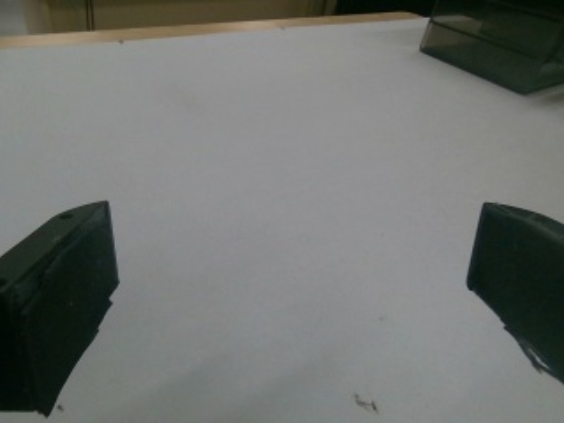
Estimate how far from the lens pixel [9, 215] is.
Its depth is about 17.6 centimetres.

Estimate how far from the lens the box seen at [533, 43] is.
Its depth is about 39.7 centimetres.

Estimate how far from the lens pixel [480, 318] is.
Its depth is about 17.9 centimetres.

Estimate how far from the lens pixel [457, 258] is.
Its depth is about 20.8 centimetres.

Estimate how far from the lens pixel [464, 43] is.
Its depth is about 44.6 centimetres.

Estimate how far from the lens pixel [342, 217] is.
Its depth is about 21.8 centimetres.

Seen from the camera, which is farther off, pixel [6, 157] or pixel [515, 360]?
Pixel [6, 157] is more distant.

